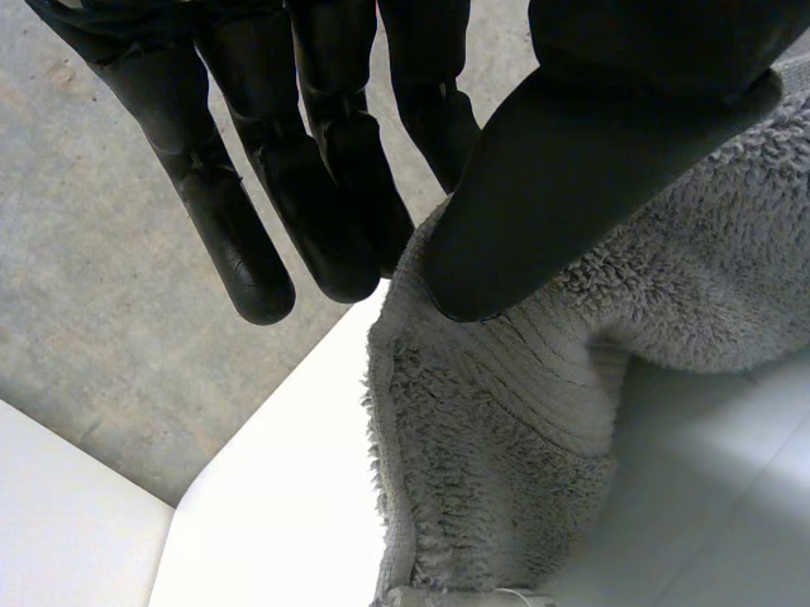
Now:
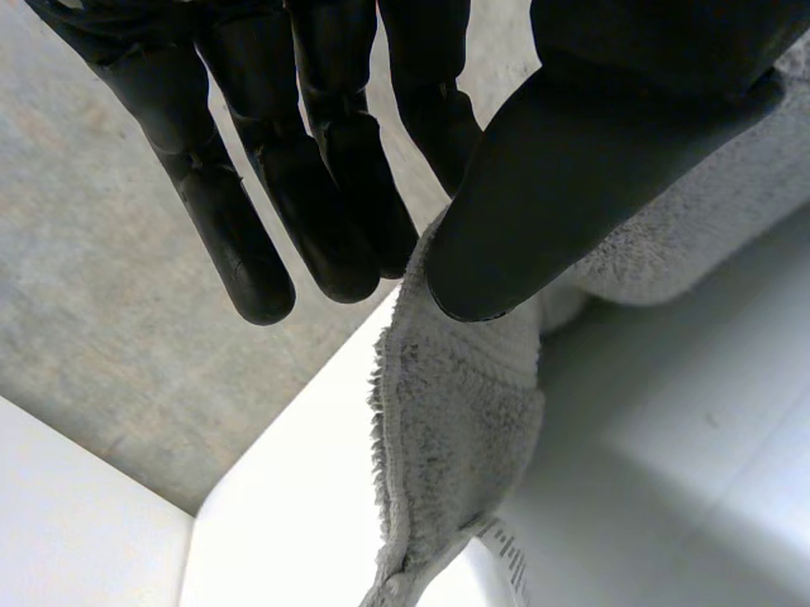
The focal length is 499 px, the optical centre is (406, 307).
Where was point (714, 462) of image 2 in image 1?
[754, 422]
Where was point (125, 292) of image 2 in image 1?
[100, 268]
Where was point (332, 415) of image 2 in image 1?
[316, 397]
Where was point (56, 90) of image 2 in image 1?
[21, 48]
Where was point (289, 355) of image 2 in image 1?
[276, 337]
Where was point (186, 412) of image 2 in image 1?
[166, 397]
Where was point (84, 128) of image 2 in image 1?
[52, 90]
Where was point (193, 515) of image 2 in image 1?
[173, 505]
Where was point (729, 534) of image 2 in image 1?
[780, 510]
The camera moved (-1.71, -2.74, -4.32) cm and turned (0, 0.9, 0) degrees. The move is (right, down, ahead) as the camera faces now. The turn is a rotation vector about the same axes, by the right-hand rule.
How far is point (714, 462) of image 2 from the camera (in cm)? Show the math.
In image 1: (754, 422)
Lens distortion: small
With the camera's turn undone = (754, 422) rotated by (0, -0.9, 0) degrees = (742, 421)
Parallax in y = 421 - 462 = -41 px
Pixels from centre = 421 - 307 = 114 px
Depth = (focal length × move down - pixels from centre × move ahead) / parallax = (499 × (-2.74) - 114 × (-4.32)) / (-41) = (-1367.26 - (-492.48)) / (-41) = -874.78 / (-41) = 21.3 cm
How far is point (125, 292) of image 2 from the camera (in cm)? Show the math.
In image 1: (100, 268)
Lens distortion: small
With the camera's turn undone = (100, 268) rotated by (0, -0.9, 0) degrees = (89, 268)
Parallax in x = 89 - 125 = -36 px
Pixels from centre = 89 - 406 = -317 px
Depth = (focal length × move right - pixels from centre × move ahead) / parallax = (499 × (-1.71) - (-317) × (-4.32)) / (-36) = (-853.29 - 1369.44) / (-36) = -2222.73 / (-36) = 61.7 cm
